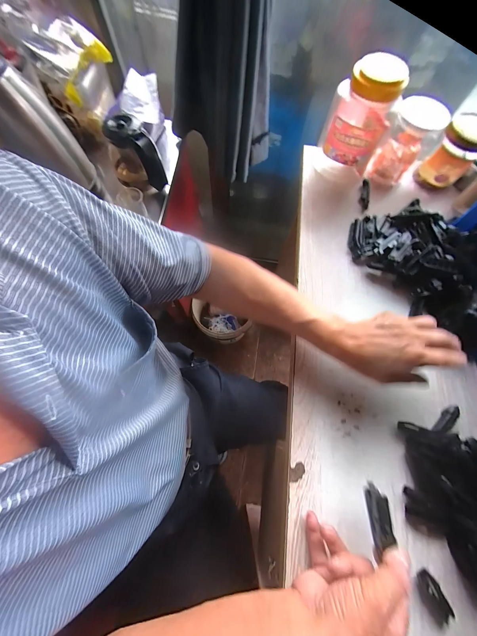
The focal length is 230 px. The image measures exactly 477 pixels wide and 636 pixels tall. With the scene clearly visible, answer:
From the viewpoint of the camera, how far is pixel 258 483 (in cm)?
100.1

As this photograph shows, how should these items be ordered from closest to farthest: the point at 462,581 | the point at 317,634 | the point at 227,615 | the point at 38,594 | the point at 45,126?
the point at 38,594
the point at 317,634
the point at 227,615
the point at 462,581
the point at 45,126

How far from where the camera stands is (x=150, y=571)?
0.336 meters

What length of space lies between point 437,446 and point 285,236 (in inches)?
40.42

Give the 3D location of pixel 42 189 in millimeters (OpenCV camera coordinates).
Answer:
(-157, -103, 186)

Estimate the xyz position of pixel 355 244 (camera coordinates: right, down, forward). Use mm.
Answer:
(215, -135, 424)

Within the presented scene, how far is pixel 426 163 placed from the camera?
46.5cm

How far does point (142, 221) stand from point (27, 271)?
134 millimetres

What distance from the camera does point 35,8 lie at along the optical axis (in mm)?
474

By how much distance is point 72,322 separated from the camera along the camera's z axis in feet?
0.632

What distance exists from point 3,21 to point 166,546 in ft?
3.195

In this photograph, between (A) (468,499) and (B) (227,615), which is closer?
(B) (227,615)

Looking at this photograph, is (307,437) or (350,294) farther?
(350,294)

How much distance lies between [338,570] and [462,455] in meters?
0.230

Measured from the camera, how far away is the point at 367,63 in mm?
354

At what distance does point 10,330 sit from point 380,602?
362 millimetres

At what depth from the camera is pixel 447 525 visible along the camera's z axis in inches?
11.23

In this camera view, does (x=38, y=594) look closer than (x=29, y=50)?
Yes

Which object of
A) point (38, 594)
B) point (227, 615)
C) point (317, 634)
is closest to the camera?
point (38, 594)

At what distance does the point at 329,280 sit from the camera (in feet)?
1.393

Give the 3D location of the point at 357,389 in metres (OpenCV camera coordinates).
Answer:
(0.182, 0.109, 0.353)

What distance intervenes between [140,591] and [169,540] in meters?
0.060

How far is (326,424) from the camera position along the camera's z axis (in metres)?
0.337
